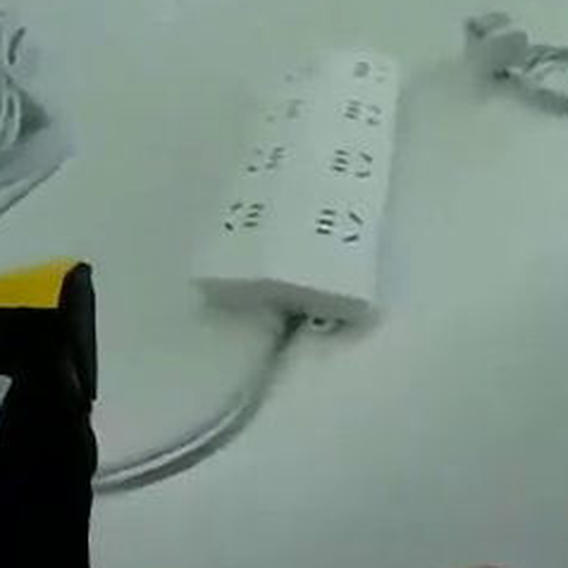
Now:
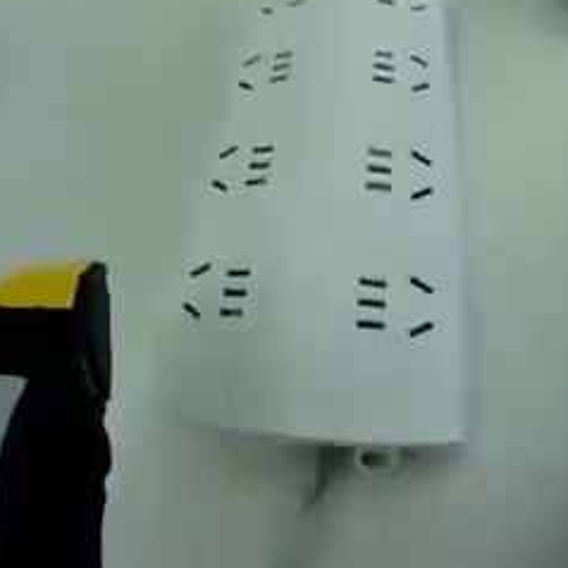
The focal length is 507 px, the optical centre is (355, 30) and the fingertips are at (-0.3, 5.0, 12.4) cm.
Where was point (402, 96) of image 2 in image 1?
[357, 138]
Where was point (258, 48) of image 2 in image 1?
[273, 113]
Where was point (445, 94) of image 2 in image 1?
[388, 140]
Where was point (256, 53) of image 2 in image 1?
[271, 116]
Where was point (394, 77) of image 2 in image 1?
[356, 120]
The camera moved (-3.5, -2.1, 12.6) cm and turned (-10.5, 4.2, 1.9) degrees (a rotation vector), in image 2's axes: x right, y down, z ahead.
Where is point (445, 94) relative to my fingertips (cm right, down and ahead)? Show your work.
Same point in image 1: (388, 140)
Lens distortion: small
Corrected for the turn = (388, 140) rotated by (10.5, -4.2, -1.9) degrees = (352, 45)
Disparity in x = 352 − 445 = -93 px
Pixels from centre = 352 − 355 = -3 px
Depth = (focal length × move right − pixels from centre × move ahead) ÷ disparity = (507 × (-3.5) − (-3) × 12.6) ÷ (-93) = (-1774.5 − (-37.8)) ÷ (-93) = -1736.7 ÷ (-93) = 18.7 cm
Right of the camera = (x − centre x) × depth ÷ focal length = (445 − 355) × 18.7 ÷ 507 = 3.3 cm
Down from the camera = (y − centre y) × depth ÷ focal length = (94 − 30) × 18.7 ÷ 507 = 2.4 cm
Offset = (right, down, depth) − fingertips = (3.3, 2.4, 18.7) − (-0.3, 5.0, 12.4) = (3.6, -2.6, 6.3) cm
Would closing now pinch that exact spot? no
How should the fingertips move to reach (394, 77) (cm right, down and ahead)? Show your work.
Same point in image 1: (356, 120)
Lens distortion: small
Corrected for the turn = (356, 120) rotated by (10.5, -4.2, -1.9) degrees = (320, 27)
Disparity in x = 320 − 394 = -74 px
Pixels from centre = 320 − 355 = -35 px
Depth = (focal length × move right − pixels from centre × move ahead) ÷ disparity = (507 × (-3.5) − (-35) × 12.6) ÷ (-74) = (-1774.5 − (-441)) ÷ (-74) = -1333.5 ÷ (-74) = 18.0 cm
Right of the camera = (x − centre x) × depth ÷ focal length = (394 − 355) × 18.0 ÷ 507 = 1.4 cm
Down from the camera = (y − centre y) × depth ÷ focal length = (77 − 30) × 18.0 ÷ 507 = 1.7 cm
Offset = (right, down, depth) − fingertips = (1.4, 1.7, 18.0) − (-0.3, 5.0, 12.4) = (1.7, -3.3, 5.6) cm
Would closing now pinch that exact spot? no
